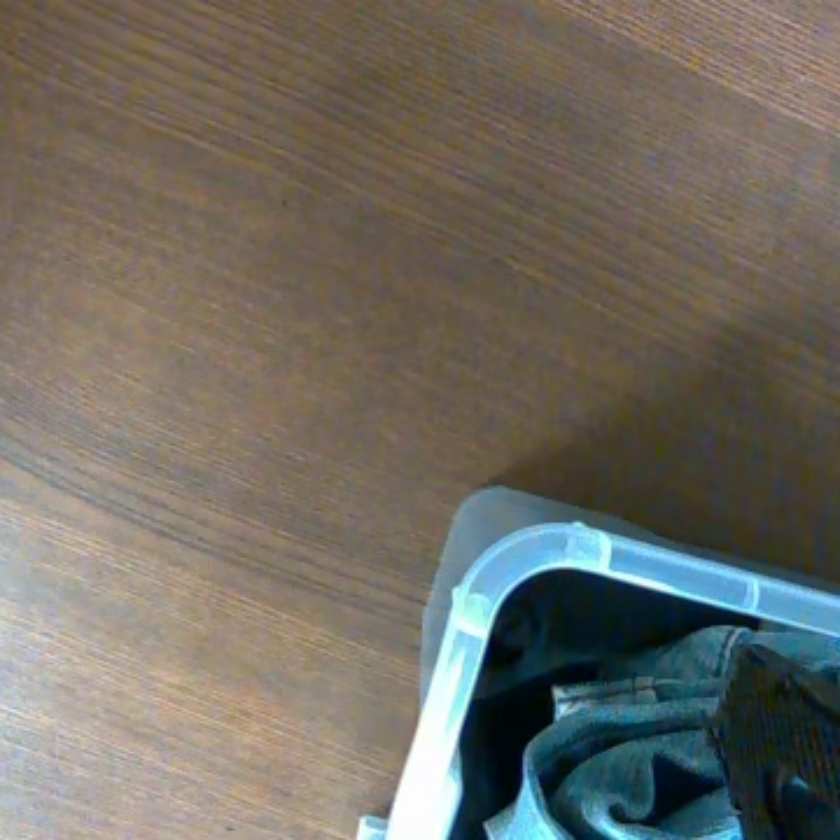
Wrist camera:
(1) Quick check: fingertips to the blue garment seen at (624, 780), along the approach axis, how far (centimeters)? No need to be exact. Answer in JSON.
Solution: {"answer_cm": 7}
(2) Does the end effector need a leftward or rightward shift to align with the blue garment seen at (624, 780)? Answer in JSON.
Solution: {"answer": "right"}
